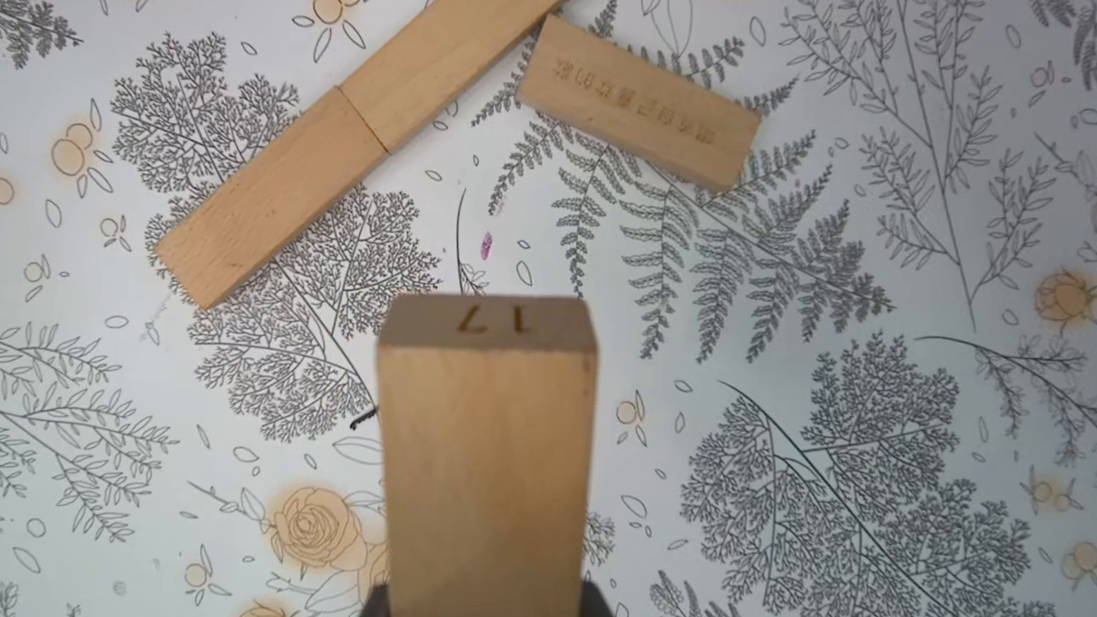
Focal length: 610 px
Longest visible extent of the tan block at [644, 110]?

~7.5 centimeters

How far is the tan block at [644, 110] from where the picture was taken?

~19.4 centimeters

